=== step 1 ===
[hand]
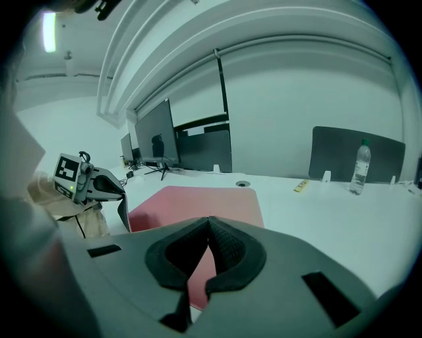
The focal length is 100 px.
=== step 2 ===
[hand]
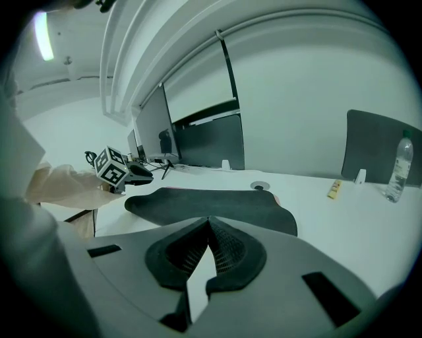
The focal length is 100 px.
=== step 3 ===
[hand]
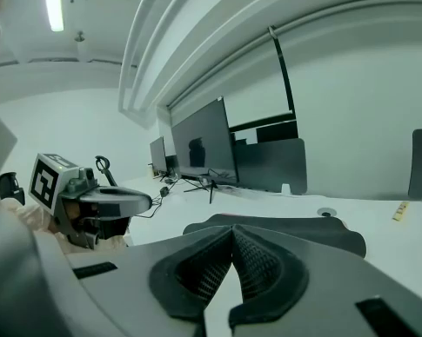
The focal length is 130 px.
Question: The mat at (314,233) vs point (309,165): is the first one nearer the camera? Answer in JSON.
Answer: {"estimate": true}

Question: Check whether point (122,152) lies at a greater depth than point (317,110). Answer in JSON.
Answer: {"estimate": true}

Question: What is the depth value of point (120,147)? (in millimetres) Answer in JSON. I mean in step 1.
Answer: {"estimate_mm": 1792}

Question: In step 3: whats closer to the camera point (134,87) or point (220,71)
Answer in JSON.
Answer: {"estimate": "point (220,71)"}

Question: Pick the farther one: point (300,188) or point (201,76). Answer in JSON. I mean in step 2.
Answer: {"estimate": "point (201,76)"}

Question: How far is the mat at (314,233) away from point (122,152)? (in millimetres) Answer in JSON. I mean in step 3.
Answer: {"estimate_mm": 2881}

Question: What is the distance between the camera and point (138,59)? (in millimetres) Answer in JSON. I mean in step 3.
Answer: {"estimate_mm": 2359}

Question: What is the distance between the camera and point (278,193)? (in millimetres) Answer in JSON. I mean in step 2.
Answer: {"estimate_mm": 263}

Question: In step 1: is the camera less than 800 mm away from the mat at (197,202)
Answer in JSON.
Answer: {"estimate": true}

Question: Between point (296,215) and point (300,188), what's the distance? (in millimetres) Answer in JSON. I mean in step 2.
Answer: {"estimate_mm": 129}

